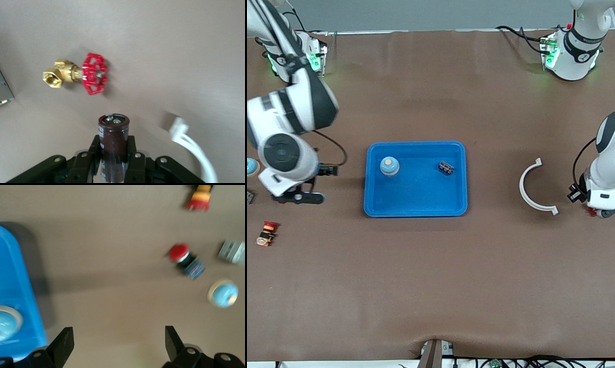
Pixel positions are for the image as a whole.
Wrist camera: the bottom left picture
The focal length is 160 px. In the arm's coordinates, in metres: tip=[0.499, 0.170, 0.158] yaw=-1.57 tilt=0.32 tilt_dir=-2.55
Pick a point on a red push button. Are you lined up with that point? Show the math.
Red push button: pixel (186, 259)
Where the gripper would land: (108, 272)
Offset right in the image: about 0.154 m
Offset up in the image: about 0.025 m
Image right, in the arm's axes = (cos(yaw), sin(yaw)) = (cos(-1.57), sin(-1.57)) = (0.001, -1.000)
Image up, in the arm's axes = (-sin(yaw), cos(yaw)) = (1.000, 0.001)
Move = offset right * image right + offset up * image up = 0.154 * (0.001, -1.000) + 0.025 * (1.000, 0.001) = (0.025, -0.154) m
New position = tip + move = (0.499, 0.170) + (0.025, -0.154) = (0.524, 0.016) m
Length of the move = sqrt(0.025^2 + (-0.154)^2) = 0.156 m
Lined up (within 0.02 m)? 0.156 >= 0.02, so no
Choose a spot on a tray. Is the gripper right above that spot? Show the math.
Tray: pixel (18, 292)
Where the gripper would land: (108, 272)
Offset right in the image: about -0.166 m
Offset up in the image: about -0.020 m
Image right, in the arm's axes = (cos(yaw), sin(yaw)) = (cos(-1.57), sin(-1.57)) = (0.001, -1.000)
Image up, in the arm's axes = (-sin(yaw), cos(yaw)) = (1.000, 0.001)
Move = offset right * image right + offset up * image up = -0.166 * (0.001, -1.000) + (-0.020) * (1.000, 0.001) = (-0.020, 0.166) m
New position = tip + move = (0.499, 0.170) + (-0.020, 0.166) = (0.479, 0.336) m
Length of the move = sqrt((-0.020)^2 + 0.166^2) = 0.167 m
Lined up (within 0.02 m)? 0.167 >= 0.02, so no
